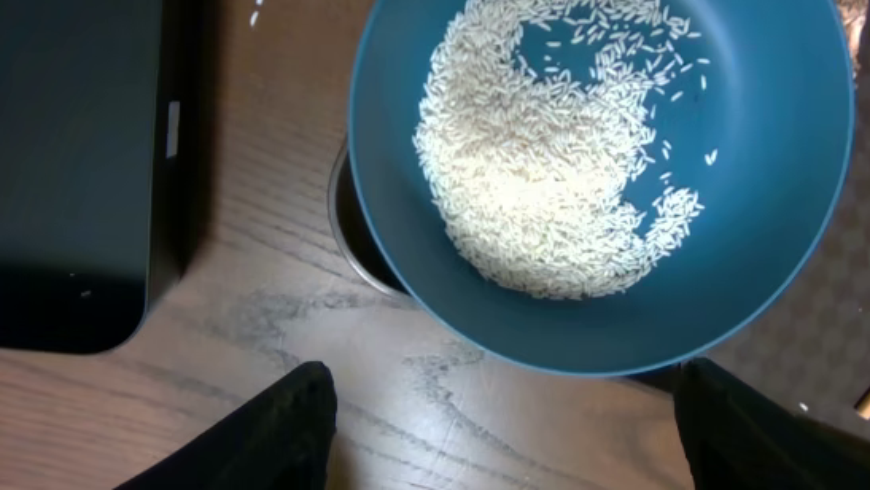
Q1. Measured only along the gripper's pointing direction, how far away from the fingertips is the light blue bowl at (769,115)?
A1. Something like 15.8 cm.

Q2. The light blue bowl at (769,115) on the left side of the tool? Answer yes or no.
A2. No

